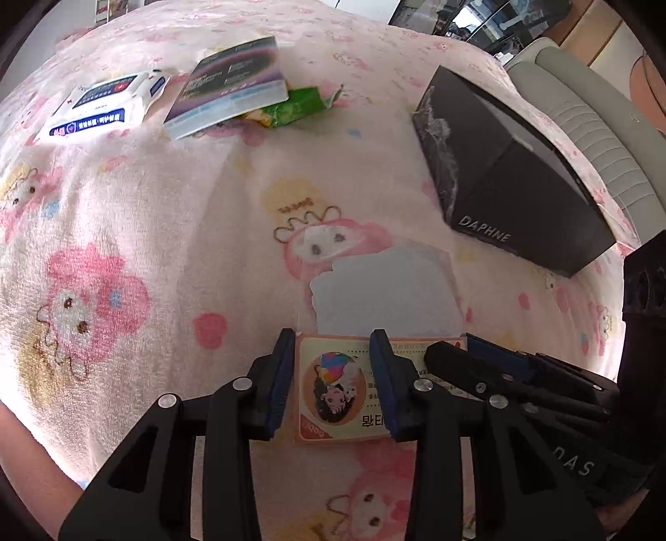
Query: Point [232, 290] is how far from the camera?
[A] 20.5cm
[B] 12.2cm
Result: B
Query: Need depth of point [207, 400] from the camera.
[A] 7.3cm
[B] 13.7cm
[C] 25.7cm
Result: A
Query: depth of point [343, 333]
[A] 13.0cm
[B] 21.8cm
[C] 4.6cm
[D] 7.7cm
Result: A
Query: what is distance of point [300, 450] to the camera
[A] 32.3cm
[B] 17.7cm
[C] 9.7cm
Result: C
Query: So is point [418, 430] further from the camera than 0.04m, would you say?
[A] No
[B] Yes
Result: B
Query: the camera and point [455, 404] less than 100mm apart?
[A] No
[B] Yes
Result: B
